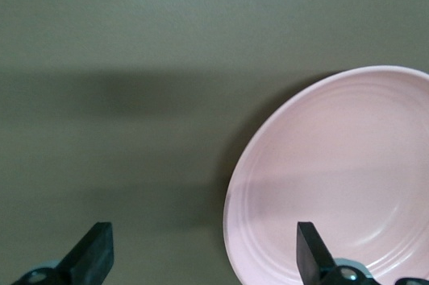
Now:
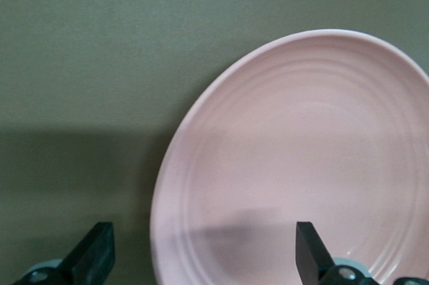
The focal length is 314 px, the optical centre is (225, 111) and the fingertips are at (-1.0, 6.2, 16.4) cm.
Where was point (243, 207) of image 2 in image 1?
[288, 189]
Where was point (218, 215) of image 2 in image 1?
[272, 190]
